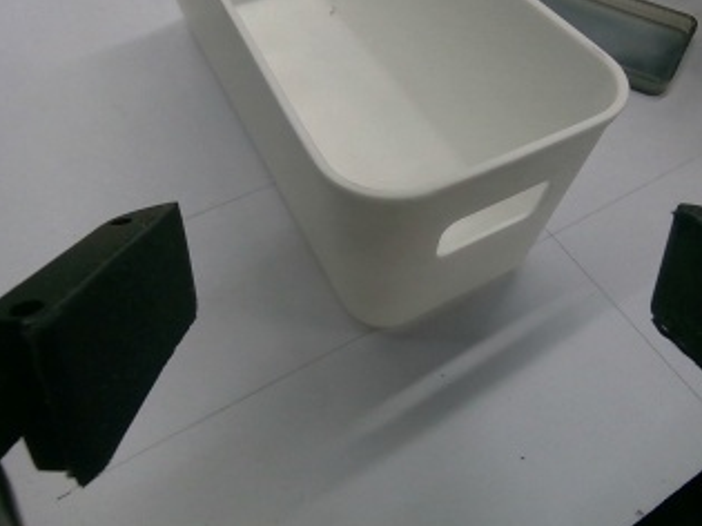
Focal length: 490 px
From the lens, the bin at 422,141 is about 25.1 centimeters away.
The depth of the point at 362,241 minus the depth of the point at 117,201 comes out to -10.7 centimeters.
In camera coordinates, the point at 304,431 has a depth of 18.0 centimeters.
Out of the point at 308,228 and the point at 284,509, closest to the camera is the point at 284,509.
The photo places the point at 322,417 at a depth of 18.2 centimeters.
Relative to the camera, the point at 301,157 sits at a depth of 13.8 centimeters.
